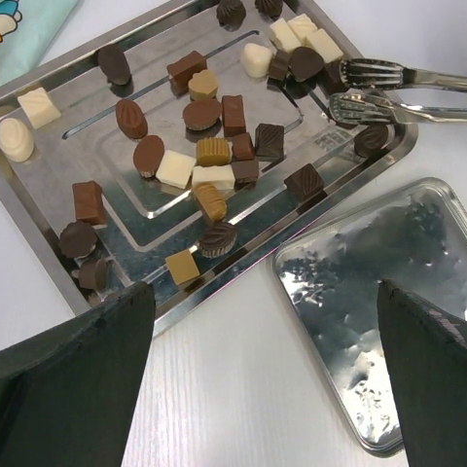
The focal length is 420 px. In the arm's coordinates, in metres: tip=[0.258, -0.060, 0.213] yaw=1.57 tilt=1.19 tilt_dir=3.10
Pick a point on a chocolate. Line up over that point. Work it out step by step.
Chocolate: at (130, 117)
Where the gripper would land: (244, 332)
Gap right in the image ≈ -0.102 m
Gap up in the image ≈ 0.182 m
Image right, in the arm's axes = (cos(yaw), sin(yaw)) = (cos(1.57), sin(1.57)) = (0.001, 1.000)
Image up, in the arm's axes = (-sin(yaw), cos(yaw)) = (-1.000, 0.001)
Move = gap right × image right + gap up × image up = -0.102 × (0.001, 1.000) + 0.182 × (-1.000, 0.001) = (-0.182, -0.102) m
New position = tip + move = (0.258, -0.060) + (-0.182, -0.102) = (0.076, -0.162) m
Length of the move = √((-0.182)² + (-0.102)²) = 0.209 m
Lined up before moving (within 0.02 m)? 0.209 ≥ 0.02, so no
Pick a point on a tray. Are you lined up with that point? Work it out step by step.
Tray: at (156, 226)
Where the gripper would land: (244, 332)
Gap right in the image ≈ -0.076 m
Gap up in the image ≈ 0.087 m
Image right, in the arm's axes = (cos(yaw), sin(yaw)) = (cos(1.57), sin(1.57)) = (0.001, 1.000)
Image up, in the arm's axes = (-sin(yaw), cos(yaw)) = (-1.000, 0.001)
Move = gap right × image right + gap up × image up = -0.076 × (0.001, 1.000) + 0.087 × (-1.000, 0.001) = (-0.087, -0.076) m
New position = tip + move = (0.258, -0.060) + (-0.087, -0.076) = (0.171, -0.136) m
Length of the move = √((-0.087)² + (-0.076)²) = 0.116 m
Lined up (within 0.02 m)? 0.116 ≥ 0.02, so no
